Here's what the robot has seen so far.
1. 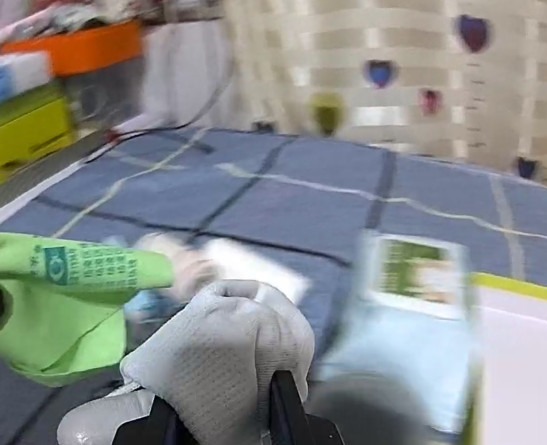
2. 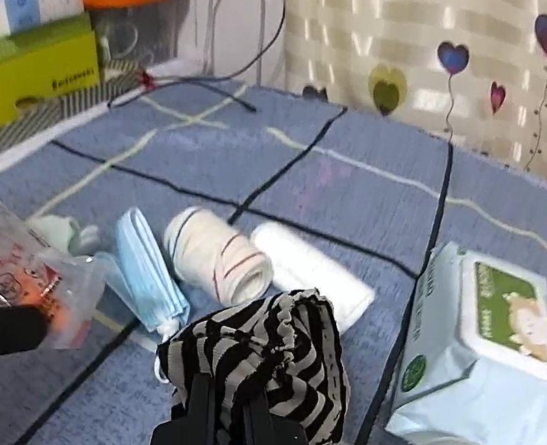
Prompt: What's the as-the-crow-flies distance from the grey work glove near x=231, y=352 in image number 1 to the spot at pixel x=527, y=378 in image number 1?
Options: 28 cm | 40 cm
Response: 28 cm

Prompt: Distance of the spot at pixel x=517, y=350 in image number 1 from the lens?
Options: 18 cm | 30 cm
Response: 30 cm

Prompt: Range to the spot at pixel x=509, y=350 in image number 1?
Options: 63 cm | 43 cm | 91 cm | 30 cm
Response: 30 cm

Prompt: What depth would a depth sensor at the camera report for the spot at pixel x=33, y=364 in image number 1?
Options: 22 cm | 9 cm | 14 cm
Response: 14 cm

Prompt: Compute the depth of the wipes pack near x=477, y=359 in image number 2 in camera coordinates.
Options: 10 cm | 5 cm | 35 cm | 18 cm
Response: 18 cm

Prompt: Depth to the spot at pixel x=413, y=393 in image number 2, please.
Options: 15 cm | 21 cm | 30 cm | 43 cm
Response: 21 cm

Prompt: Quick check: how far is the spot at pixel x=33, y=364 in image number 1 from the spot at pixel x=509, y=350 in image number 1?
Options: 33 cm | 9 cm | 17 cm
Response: 33 cm

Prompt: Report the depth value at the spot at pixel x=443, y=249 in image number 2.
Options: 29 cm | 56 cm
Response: 29 cm

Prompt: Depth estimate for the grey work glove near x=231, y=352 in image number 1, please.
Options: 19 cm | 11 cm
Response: 11 cm

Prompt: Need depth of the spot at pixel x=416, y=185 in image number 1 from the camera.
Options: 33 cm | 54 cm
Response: 54 cm

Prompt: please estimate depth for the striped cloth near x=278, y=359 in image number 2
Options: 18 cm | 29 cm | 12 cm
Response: 12 cm

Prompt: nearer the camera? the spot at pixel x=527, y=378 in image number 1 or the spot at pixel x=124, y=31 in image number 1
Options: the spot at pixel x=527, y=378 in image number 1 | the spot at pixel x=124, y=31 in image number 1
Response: the spot at pixel x=527, y=378 in image number 1

